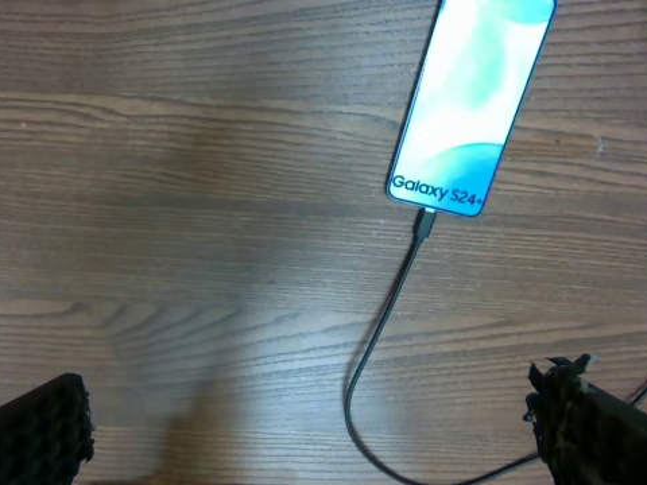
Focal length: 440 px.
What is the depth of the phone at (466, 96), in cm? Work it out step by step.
Real span ≈ 7.5 cm
Edges: (418, 79), (516, 115)
Span in the image = √((516 − 418)² + (115 − 79)²) = 104 px
Distance from the camera = focal length × real span / span in the image = 440 × 7.5 / 104 = 31.7 cm
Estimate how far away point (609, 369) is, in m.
0.384
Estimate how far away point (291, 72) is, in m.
0.307
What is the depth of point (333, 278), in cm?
35.4
